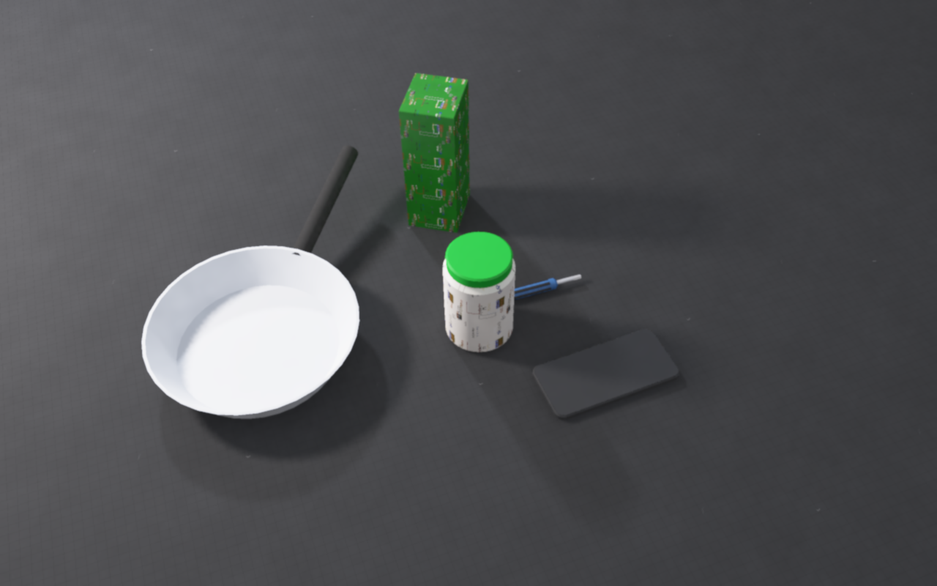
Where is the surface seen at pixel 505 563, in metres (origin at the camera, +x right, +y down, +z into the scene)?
(0.036, 0.261, 0.864)

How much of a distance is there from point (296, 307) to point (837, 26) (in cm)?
99.4

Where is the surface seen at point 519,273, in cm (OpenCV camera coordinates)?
(6.3, -2.4, 110.8)

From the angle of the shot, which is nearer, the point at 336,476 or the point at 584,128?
the point at 336,476

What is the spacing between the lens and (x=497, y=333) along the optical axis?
3.299 feet

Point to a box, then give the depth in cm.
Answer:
(435, 151), 105.6 cm

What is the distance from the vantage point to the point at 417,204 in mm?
1129

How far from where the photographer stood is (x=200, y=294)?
3.495 ft

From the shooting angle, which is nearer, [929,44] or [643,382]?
[643,382]

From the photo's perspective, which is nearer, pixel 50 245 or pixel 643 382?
pixel 643 382

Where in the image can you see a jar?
(479, 291)

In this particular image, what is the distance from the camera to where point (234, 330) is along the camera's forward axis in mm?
1048

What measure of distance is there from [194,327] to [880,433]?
77.6 cm

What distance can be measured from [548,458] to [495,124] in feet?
1.813

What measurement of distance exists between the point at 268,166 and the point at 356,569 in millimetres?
606

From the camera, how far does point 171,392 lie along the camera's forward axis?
947mm

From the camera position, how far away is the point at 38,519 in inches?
35.39

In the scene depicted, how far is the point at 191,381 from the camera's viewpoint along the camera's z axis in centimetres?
100.2

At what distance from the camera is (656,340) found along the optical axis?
102.7cm
